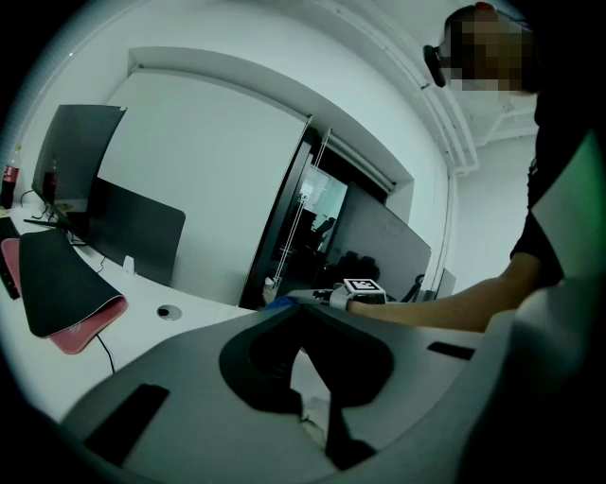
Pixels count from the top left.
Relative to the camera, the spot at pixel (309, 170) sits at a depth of 32.7 inches.
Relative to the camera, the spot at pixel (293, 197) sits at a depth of 31.3 inches.
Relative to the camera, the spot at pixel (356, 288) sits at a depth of 9.3 inches.
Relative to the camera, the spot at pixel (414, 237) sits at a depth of 18.4 inches.
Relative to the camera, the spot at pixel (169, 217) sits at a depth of 13.1 inches.
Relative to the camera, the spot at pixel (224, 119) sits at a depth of 20.5 inches.
